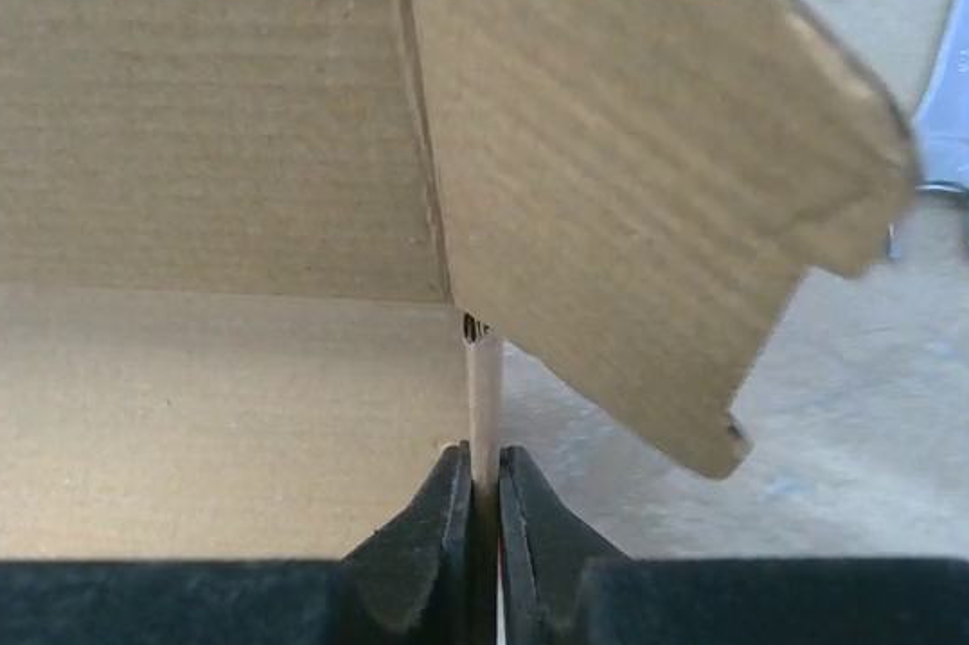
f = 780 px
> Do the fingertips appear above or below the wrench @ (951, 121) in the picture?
Below.
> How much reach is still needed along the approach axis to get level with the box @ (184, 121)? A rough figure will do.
3cm.
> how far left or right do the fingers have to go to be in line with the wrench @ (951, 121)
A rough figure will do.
Right by 12cm.
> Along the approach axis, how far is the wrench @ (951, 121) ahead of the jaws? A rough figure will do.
8cm.
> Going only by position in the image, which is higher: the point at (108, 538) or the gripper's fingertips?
The gripper's fingertips.
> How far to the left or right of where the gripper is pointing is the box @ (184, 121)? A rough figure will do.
Left by 5cm.
